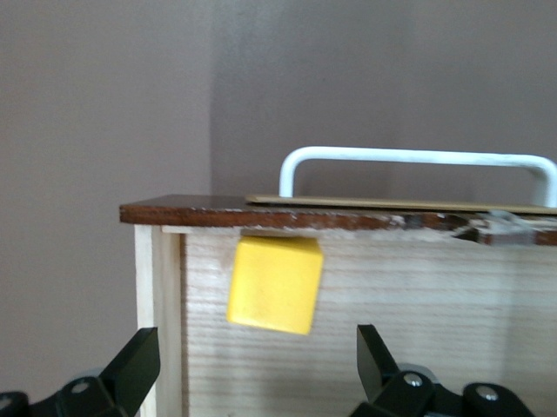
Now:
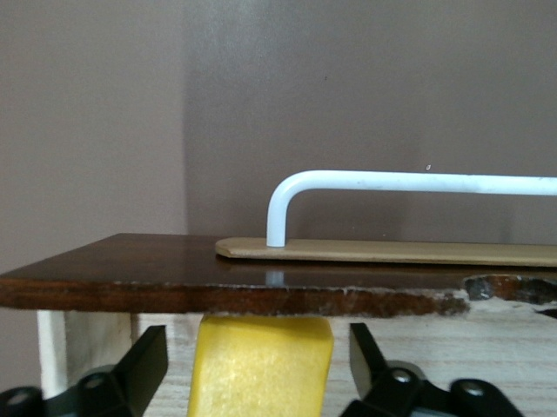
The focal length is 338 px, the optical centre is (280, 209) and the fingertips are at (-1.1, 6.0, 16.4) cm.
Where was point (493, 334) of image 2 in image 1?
[441, 269]
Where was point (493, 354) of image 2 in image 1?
[441, 284]
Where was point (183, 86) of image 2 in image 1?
[210, 85]
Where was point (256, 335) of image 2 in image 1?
[274, 248]
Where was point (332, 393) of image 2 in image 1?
[324, 312]
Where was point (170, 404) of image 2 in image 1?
[207, 318]
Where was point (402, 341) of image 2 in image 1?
[374, 273]
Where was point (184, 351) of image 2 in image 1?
[218, 279]
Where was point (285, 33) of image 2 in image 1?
[292, 43]
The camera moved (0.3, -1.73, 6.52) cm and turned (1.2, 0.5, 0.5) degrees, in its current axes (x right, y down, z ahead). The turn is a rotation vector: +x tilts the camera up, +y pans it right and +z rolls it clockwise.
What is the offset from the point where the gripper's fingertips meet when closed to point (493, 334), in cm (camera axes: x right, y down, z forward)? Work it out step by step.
In image 1: (441, 269)
Lens distortion: small
Corrected for the turn = (441, 269) rotated by (-1.2, -0.5, -0.5) degrees = (439, 275)
Disparity in y = 275 - 334 = -59 px
Pixels from centre = 275 - 209 = 66 px
Depth = (focal length * move down - pixels from centre * move ahead) / disparity = (338 * (-1.73) - 66 * 6.52) / (-59) = (-584.74 - 430.32) / (-59) = -1015.06 / (-59) = 17.2 cm
Right of the camera ~ 11.0 cm
Down from the camera ~ 6.5 cm
Offset = (right, down, depth) - fingertips = (11.0, 6.5, 17.2) - (-1.1, 6.0, 16.4) = (12.1, 0.5, 0.8) cm
Would closing now pinch that exact spot? no
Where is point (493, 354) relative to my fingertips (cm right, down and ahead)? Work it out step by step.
In image 1: (441, 284)
Lens distortion: small
Corrected for the turn = (441, 284) rotated by (-1.2, -0.5, -0.5) degrees = (439, 290)
Disparity in y = 290 - 354 = -64 px
Pixels from centre = 290 - 209 = 81 px
Depth = (focal length * move down - pixels from centre * move ahead) / disparity = (338 * (-1.73) - 81 * 6.52) / (-64) = (-584.74 - 528.12) / (-64) = -1112.86 / (-64) = 17.4 cm
Right of the camera ~ 11.2 cm
Down from the camera ~ 7.5 cm
Offset = (right, down, depth) - fingertips = (11.2, 7.5, 17.4) - (-1.1, 6.0, 16.4) = (12.3, 1.5, 1.0) cm
Would closing now pinch that exact spot? no
